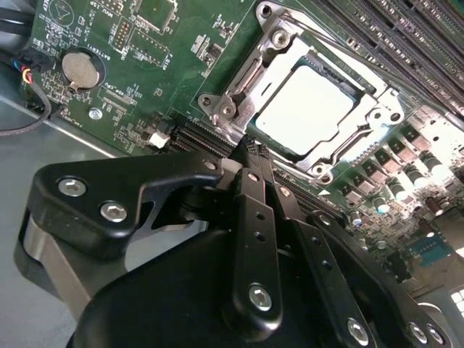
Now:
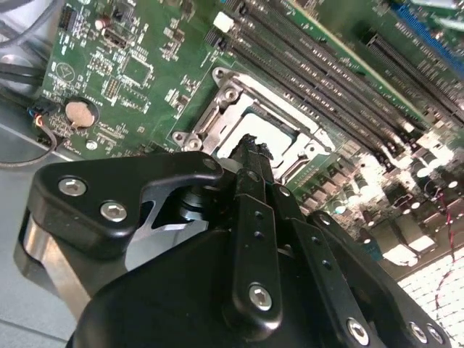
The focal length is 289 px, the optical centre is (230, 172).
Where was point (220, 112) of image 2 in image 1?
[264, 65]
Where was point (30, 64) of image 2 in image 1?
[17, 7]
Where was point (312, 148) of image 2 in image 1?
[377, 115]
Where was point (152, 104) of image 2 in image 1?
[174, 56]
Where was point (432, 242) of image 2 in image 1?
out of view
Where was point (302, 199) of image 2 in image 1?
[354, 183]
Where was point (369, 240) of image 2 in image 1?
[432, 233]
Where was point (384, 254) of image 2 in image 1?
[456, 250]
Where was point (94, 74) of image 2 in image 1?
[100, 14]
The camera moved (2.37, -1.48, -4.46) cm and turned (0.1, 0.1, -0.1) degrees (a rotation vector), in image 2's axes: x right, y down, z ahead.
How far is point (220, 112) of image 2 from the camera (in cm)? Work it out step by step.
Same point in image 1: (264, 65)
Lens distortion: small
Corrected for the turn = (264, 65) rotated by (-0.1, -0.1, 0.1) degrees = (264, 66)
Parallax in y = 66 − 112 = -46 px
Pixels from centre = 66 − 172 = -106 px
Depth = (focal length × move down − pixels from centre × move ahead) ÷ parallax = (289 × (-1.48) − (-106) × (-4.46)) ÷ (-46) = (-427.72 − 472.76) ÷ (-46) = -900.48 ÷ (-46) = 19.6 cm
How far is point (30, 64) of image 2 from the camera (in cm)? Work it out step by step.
Same point in image 1: (17, 7)
Lens distortion: small
Corrected for the turn = (17, 7) rotated by (-0.1, -0.1, 0.1) degrees = (17, 7)
Parallax in y = 7 − 64 = -57 px
Pixels from centre = 7 − 172 = -165 px
Depth = (focal length × move down − pixels from centre × move ahead) ÷ parallax = (289 × (-1.48) − (-165) × (-4.46)) ÷ (-57) = (-427.72 − 735.9) ÷ (-57) = -1163.62 ÷ (-57) = 20.4 cm
